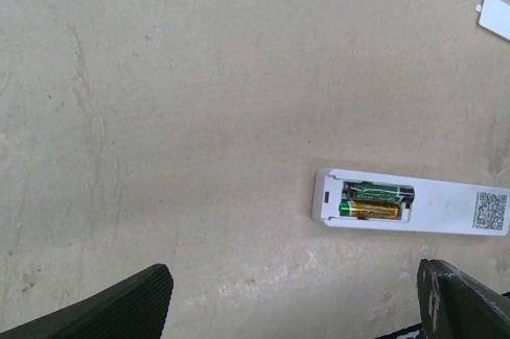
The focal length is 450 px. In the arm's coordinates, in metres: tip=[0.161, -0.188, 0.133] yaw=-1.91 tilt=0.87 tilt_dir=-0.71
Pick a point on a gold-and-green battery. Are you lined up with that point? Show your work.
Gold-and-green battery: at (361, 210)
Going straight down, the gripper lands at: (223, 225)
Gap right in the picture ≈ 0.081 m
Gap up in the picture ≈ 0.008 m
Picture right, in the arm's axes = (cos(yaw), sin(yaw)) = (cos(-1.91), sin(-1.91)) = (-0.333, -0.943)
Picture up, in the arm's axes = (-sin(yaw), cos(yaw)) = (0.943, -0.333)
Move = gap right * picture right + gap up * picture up = 0.081 * (-0.333, -0.943) + 0.008 * (0.943, -0.333) = (-0.019, -0.079) m
New position = tip + move = (0.161, -0.188) + (-0.019, -0.079) = (0.142, -0.267) m
Distance to move = sqrt((-0.019)^2 + (-0.079)^2) = 0.081 m
Lined up (within 0.02 m)? 0.081 >= 0.02, so no
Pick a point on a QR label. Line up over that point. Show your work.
QR label: at (490, 200)
Going straight down, the gripper lands at: (223, 225)
Gap right in the picture ≈ 0.184 m
Gap up in the picture ≈ 0.012 m
Picture right, in the arm's axes = (cos(yaw), sin(yaw)) = (cos(-1.91), sin(-1.91)) = (-0.333, -0.943)
Picture up, in the arm's axes = (-sin(yaw), cos(yaw)) = (0.943, -0.333)
Move = gap right * picture right + gap up * picture up = 0.184 * (-0.333, -0.943) + 0.012 * (0.943, -0.333) = (-0.050, -0.178) m
New position = tip + move = (0.161, -0.188) + (-0.050, -0.178) = (0.111, -0.366) m
Distance to move = sqrt((-0.050)^2 + (-0.178)^2) = 0.185 m
Lined up already (within 0.02 m)? 0.185 >= 0.02, so no
